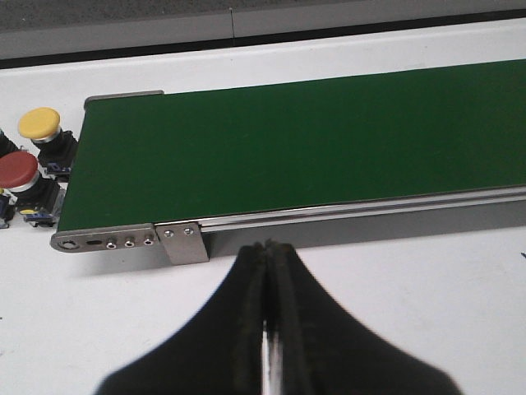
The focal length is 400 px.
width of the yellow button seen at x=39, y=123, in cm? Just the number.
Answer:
3.6
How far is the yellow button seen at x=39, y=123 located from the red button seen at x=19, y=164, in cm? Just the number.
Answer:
4.9
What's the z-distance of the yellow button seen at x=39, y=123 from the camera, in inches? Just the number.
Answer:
14.8
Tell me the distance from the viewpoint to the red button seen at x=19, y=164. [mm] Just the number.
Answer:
347
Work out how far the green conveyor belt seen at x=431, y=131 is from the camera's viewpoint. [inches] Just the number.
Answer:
14.2
